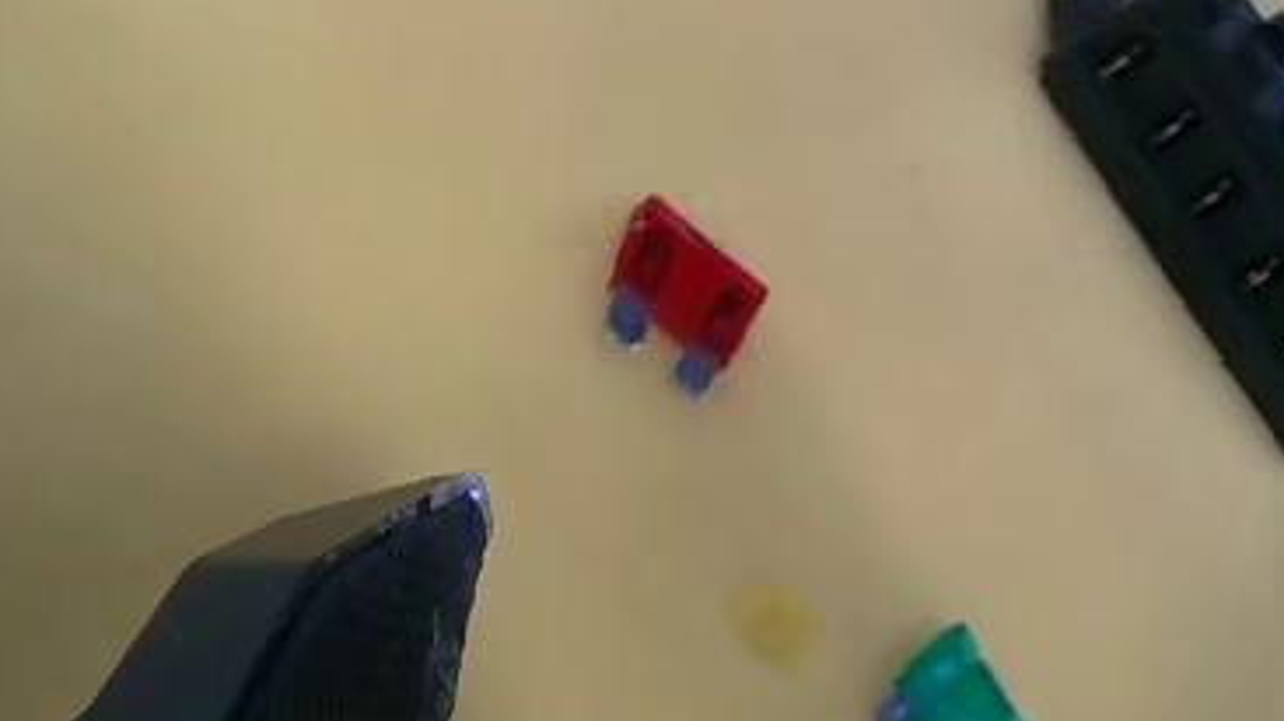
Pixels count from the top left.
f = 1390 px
If the green fuse seen at (x=960, y=708) were picked up and set down at the red fuse seen at (x=690, y=288), it would have traveled across the image to the left.
Sliding the green fuse seen at (x=960, y=708) over to the red fuse seen at (x=690, y=288) would move it in the image in this vertical direction: up.
